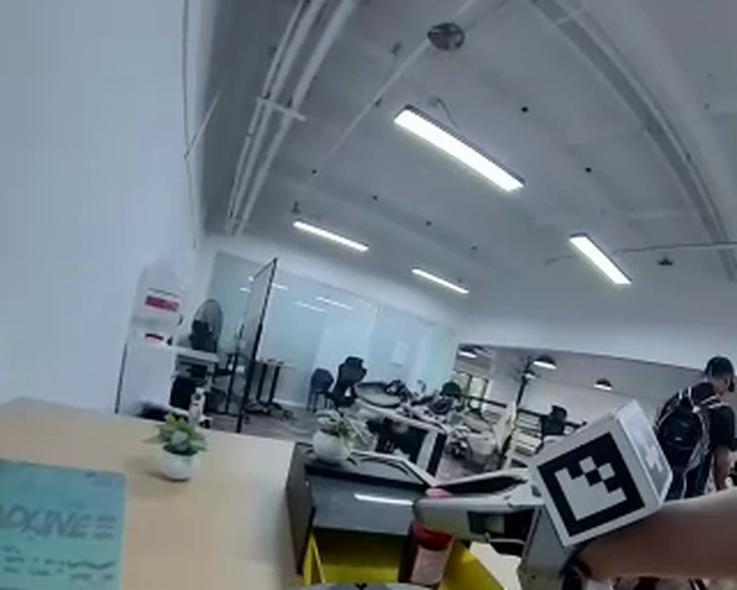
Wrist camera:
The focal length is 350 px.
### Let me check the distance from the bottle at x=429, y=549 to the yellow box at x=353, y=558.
10.6cm

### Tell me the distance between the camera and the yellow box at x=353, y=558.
30.6cm

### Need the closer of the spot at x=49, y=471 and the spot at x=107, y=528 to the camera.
the spot at x=107, y=528

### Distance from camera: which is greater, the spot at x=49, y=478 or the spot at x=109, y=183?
the spot at x=109, y=183

